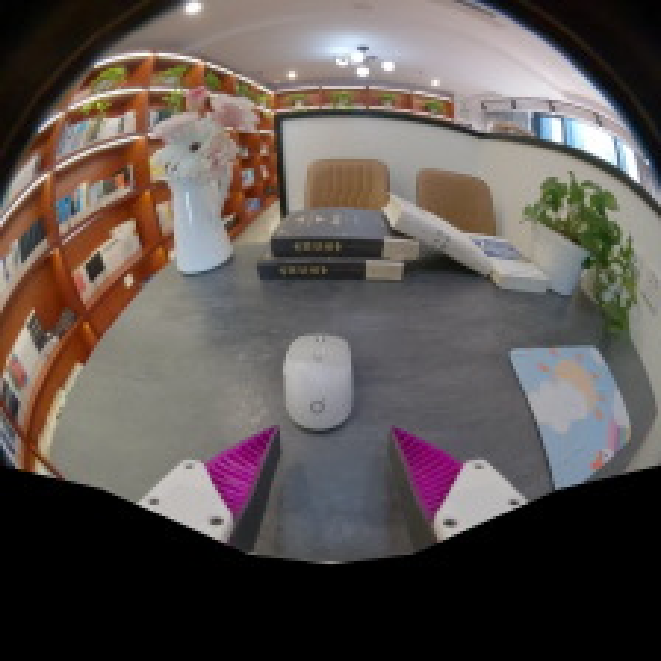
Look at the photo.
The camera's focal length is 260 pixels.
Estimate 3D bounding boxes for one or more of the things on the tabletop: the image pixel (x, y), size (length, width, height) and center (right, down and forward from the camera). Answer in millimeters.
1. white computer mouse: [317, 370], [91, 59, 39], [-10, 45, 234] mm

